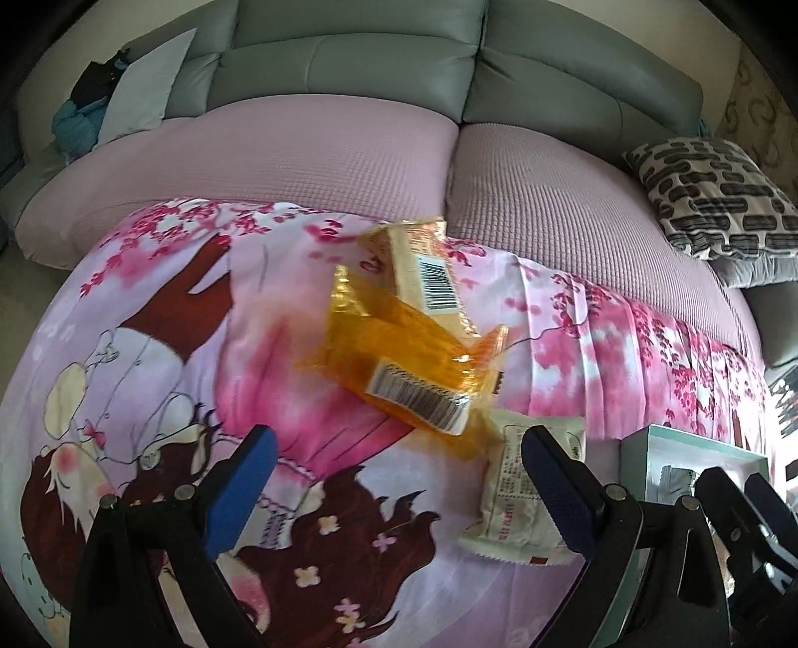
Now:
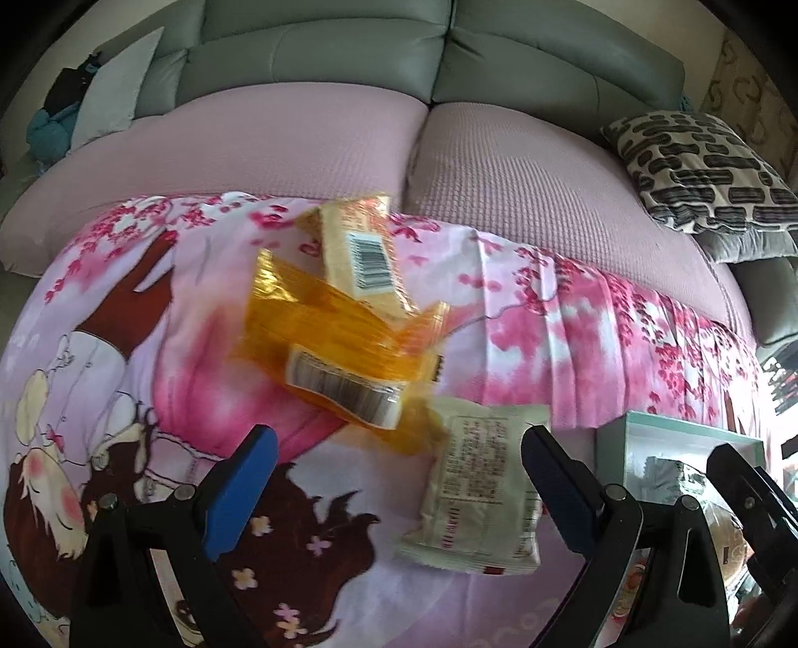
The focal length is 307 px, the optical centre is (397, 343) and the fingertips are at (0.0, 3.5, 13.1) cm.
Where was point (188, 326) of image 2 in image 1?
[253, 332]
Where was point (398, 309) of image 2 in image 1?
[461, 328]
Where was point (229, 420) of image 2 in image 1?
[298, 425]
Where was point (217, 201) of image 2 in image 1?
[269, 210]
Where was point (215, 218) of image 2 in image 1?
[269, 227]
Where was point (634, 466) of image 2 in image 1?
[652, 474]
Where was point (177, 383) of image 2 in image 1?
[243, 386]
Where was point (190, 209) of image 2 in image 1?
[242, 216]
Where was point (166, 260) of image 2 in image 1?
[221, 265]
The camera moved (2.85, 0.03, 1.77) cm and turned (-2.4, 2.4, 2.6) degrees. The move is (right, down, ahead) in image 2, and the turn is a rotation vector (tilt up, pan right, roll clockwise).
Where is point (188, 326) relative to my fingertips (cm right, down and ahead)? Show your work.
Same point in image 1: (253, 332)
Lens distortion: too large to triangulate
Estimated depth ~ 15.5 cm
Right of the camera ~ -12.7 cm
Down from the camera ~ -1.0 cm
Offset = (right, down, depth) - fingertips = (-12.7, -1.0, 15.5) - (0.0, 3.5, 13.1) = (-12.7, -4.5, 2.4) cm
Would closing now pinch that exact spot? no
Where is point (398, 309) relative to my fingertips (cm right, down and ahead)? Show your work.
Same point in image 1: (461, 328)
Lens distortion: small
Corrected for the turn = (461, 328) rotated by (2.4, -2.4, -2.6) degrees = (447, 313)
Disparity in x = 447 - 398 = 49 px
Pixels from centre = 447 - 397 = 50 px
Depth = (focal length * move right - pixels from centre * move ahead) / disparity = (307 * 2.85 - 50 * 1.77) / 49 = (874.95 - 88.5) / 49 = 786.45 / 49 = 16.1 cm
Right of the camera = (x - centre x) * depth / focal length = (398 - 397) * 16.1 / 307 = 0.1 cm
Down from the camera = (y - centre y) * depth / focal length = (309 - 343) * 16.1 / 307 = -1.8 cm
Offset = (right, down, depth) - fingertips = (0.1, -1.8, 16.1) - (0.0, 3.5, 13.1) = (0.1, -5.3, 3.0) cm
Would closing now pinch that exact spot? no
